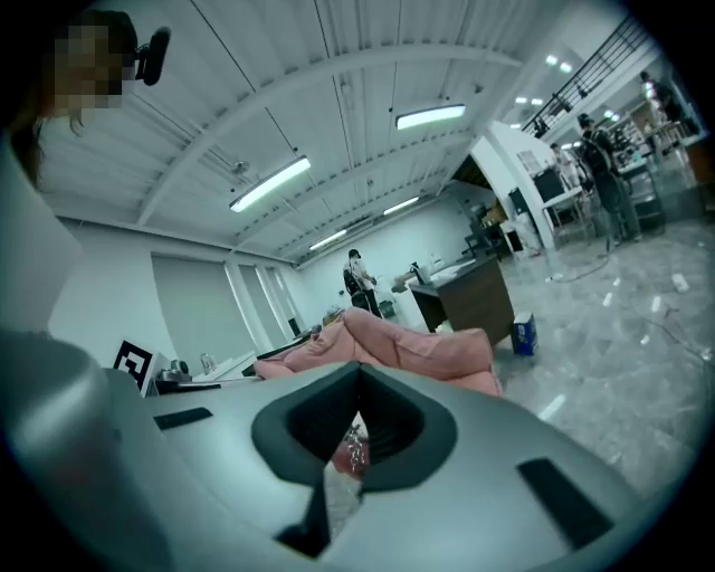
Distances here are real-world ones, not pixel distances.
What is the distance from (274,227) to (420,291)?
3.329m

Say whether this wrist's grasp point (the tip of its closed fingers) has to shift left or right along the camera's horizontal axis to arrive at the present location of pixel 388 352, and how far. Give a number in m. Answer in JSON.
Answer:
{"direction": "right", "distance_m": 0.147}

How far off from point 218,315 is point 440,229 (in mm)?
5390

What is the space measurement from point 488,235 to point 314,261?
4590 mm

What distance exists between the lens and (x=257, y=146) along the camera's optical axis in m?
1.441

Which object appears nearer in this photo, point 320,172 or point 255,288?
point 320,172

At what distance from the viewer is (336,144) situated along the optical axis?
78.41 inches

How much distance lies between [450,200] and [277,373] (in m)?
5.441

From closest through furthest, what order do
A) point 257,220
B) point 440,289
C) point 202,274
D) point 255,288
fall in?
1. point 440,289
2. point 202,274
3. point 257,220
4. point 255,288

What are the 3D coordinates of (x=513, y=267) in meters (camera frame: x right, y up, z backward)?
(2.769, 0.265, -2.396)

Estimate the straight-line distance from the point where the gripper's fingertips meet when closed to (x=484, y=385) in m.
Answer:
0.651

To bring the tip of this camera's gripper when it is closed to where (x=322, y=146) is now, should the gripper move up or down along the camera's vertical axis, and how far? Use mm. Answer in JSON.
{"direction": "up", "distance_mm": 1920}

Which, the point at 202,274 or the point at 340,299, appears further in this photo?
the point at 340,299

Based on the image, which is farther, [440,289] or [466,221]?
[466,221]

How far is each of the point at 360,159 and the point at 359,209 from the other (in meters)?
1.827

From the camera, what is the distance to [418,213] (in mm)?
4385

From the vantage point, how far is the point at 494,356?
3.321ft

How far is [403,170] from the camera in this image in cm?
337.4

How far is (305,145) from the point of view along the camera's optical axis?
1.780m

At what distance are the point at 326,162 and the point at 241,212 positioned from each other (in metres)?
1.609

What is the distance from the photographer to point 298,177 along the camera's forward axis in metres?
2.296

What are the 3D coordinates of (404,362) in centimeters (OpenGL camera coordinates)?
(21.0, -36.8, -71.4)

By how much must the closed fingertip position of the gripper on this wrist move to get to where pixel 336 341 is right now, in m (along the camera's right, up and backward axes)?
(-0.098, -0.225, -0.658)

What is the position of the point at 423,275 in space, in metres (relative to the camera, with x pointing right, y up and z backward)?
(0.462, 0.049, -1.155)

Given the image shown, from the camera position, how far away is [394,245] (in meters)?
4.478

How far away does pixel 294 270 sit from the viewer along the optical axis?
476.3cm

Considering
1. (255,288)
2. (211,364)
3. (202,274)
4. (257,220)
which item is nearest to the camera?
(211,364)
